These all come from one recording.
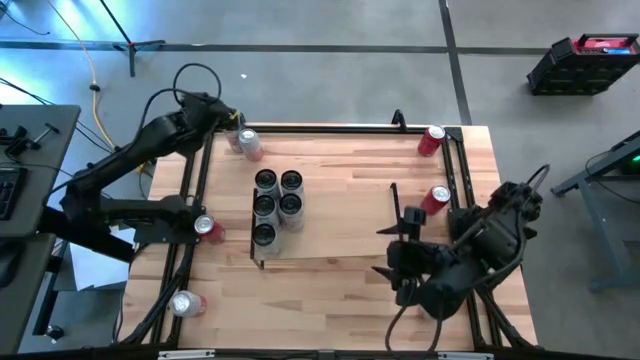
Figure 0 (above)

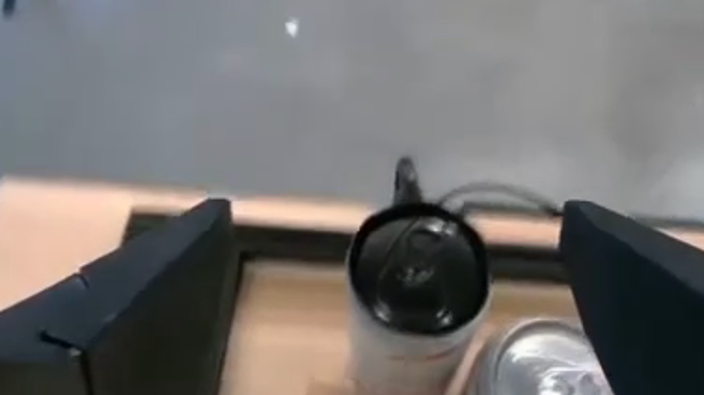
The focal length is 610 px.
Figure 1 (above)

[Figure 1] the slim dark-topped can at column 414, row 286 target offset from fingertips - Right: 0.5in, down: 3.0in, forward: 3.5in.
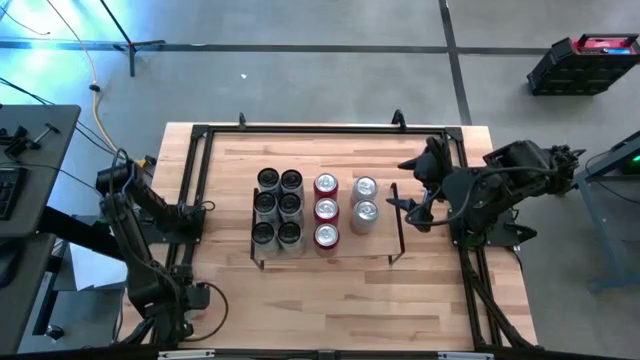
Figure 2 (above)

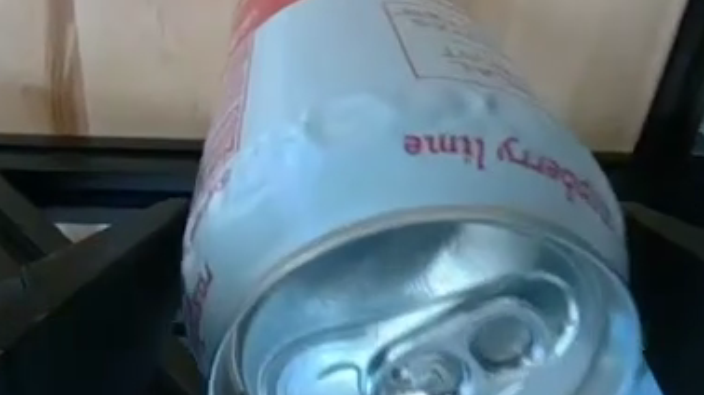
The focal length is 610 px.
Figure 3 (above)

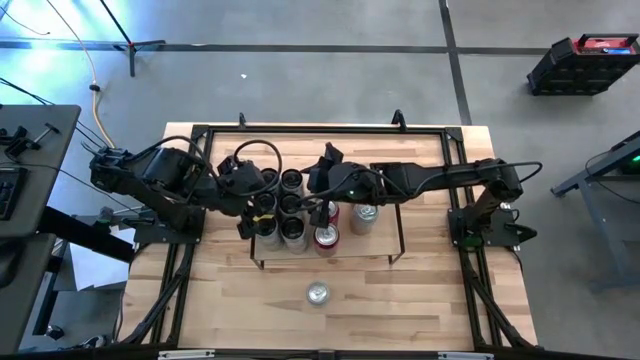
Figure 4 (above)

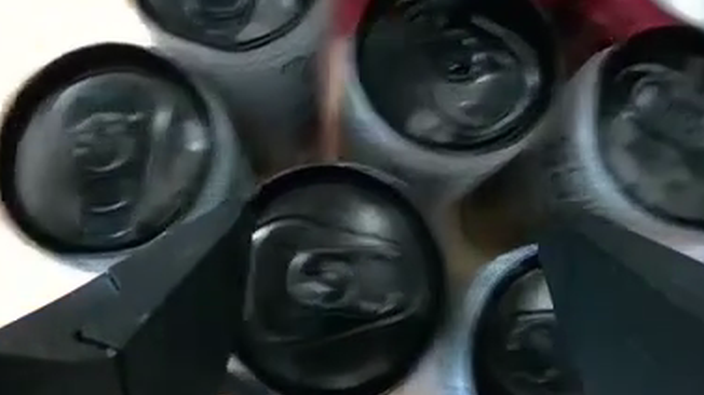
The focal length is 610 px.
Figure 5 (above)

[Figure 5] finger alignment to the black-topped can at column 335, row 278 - Left: 0.5in, down: 0.9in.
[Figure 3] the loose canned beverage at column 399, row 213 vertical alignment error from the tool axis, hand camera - Up: 0.9in.
